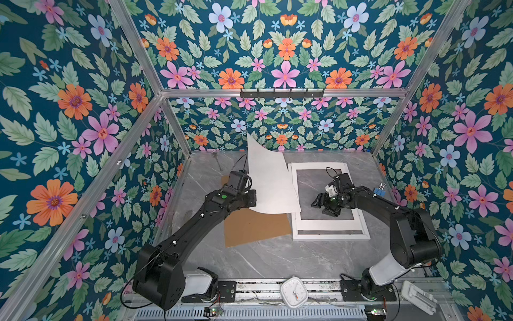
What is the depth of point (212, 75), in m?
0.891
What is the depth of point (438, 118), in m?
0.792
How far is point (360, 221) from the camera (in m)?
0.914
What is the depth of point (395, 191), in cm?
107.4
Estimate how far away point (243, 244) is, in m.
0.870
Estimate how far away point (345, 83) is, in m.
0.927
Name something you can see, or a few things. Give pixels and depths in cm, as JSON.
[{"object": "white plastic holder", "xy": [425, 301], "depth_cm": 71.2}, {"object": "white square clock", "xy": [294, 292], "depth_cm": 72.0}]
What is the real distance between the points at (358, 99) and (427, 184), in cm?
50.6
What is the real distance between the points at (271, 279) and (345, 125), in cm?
88.1
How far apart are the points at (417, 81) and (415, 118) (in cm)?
16.4
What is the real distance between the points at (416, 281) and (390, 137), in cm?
72.2
